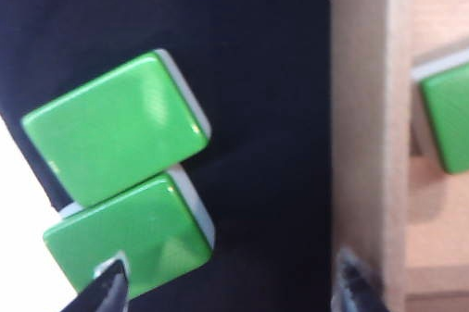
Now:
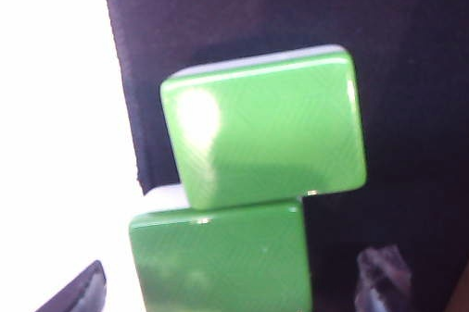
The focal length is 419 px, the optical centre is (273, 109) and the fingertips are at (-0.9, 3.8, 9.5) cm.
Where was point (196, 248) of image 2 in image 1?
[98, 236]
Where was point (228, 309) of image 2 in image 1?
[144, 277]
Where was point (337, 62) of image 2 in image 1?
[147, 61]
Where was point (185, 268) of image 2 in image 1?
[97, 255]
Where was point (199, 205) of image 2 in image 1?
[88, 202]
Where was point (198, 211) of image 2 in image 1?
[90, 207]
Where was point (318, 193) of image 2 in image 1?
[176, 162]
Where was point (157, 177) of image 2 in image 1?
[65, 197]
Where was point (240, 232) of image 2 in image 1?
[127, 211]
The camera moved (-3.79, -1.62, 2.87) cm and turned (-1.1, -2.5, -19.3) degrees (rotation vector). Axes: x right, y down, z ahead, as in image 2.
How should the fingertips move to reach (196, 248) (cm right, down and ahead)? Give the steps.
Match in image 1: (98, 236)
Lens distortion: small
Corrected for the turn = (98, 236) rotated by (1.1, 2.5, 19.3) degrees = (90, 165)
Shift in x = 90 - 196 = -106 px
Pixels from centre = 90 - 273 = -183 px
Depth = (focal length · move right - pixels from centre · move ahead) / shift = (419 · (-3.79) - (-183) · 2.87) / (-106) = (-1588.01 - (-525.21)) / (-106) = -1062.8 / (-106) = 10.0 cm
Right of the camera = (x - centre x) · depth / focal length = (196 - 273) · 10.0 / 419 = -1.8 cm
Down from the camera = (y - centre y) · depth / focal length = (248 - 109) · 10.0 / 419 = 3.3 cm
From the fingertips = (right, down, depth) - fingertips = (-1.8, 3.3, 10.0) - (-0.9, 3.8, 9.5) = (-0.9, -0.5, 0.5) cm
Between the fingers? maybe
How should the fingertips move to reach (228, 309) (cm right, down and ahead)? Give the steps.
Match in image 1: (144, 277)
Lens distortion: small
Corrected for the turn = (144, 277) rotated by (1.1, 2.5, 19.3) degrees = (119, 218)
Shift in x = 119 - 228 = -109 px
Pixels from centre = 119 - 273 = -154 px
Depth = (focal length · move right - pixels from centre · move ahead) / shift = (419 · (-3.79) - (-154) · 2.87) / (-109) = (-1588.01 - (-441.98)) / (-109) = -1146.03 / (-109) = 10.5 cm
Right of the camera = (x - centre x) · depth / focal length = (228 - 273) · 10.5 / 419 = -1.1 cm
Down from the camera = (y - centre y) · depth / focal length = (309 - 109) · 10.5 / 419 = 5.0 cm
From the fingertips = (right, down, depth) - fingertips = (-1.1, 5.0, 10.5) - (-0.9, 3.8, 9.5) = (-0.2, 1.2, 1.0) cm
Between the fingers? maybe
